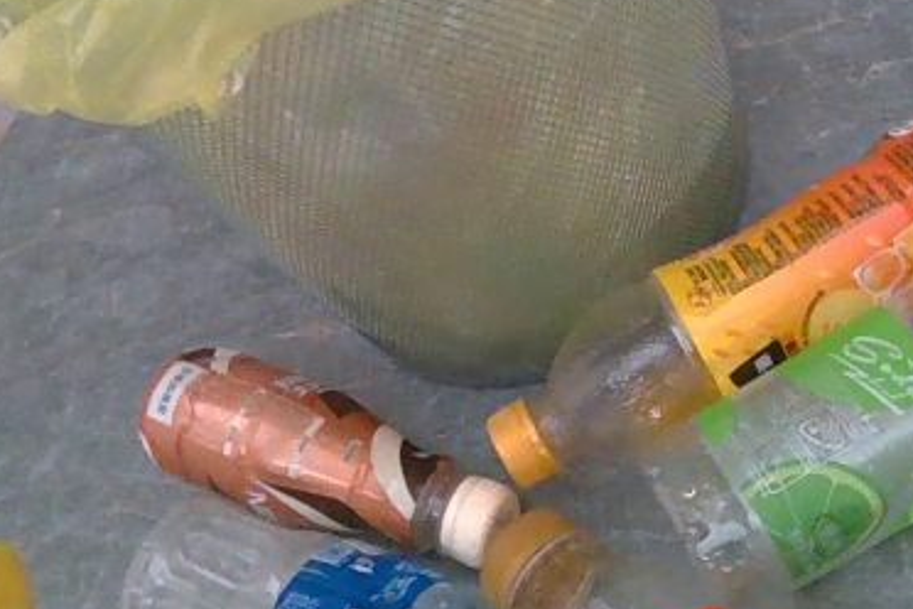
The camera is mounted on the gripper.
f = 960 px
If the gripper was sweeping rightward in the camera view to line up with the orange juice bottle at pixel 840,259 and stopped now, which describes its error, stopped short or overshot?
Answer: stopped short
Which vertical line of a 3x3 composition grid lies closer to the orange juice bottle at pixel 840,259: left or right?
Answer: right
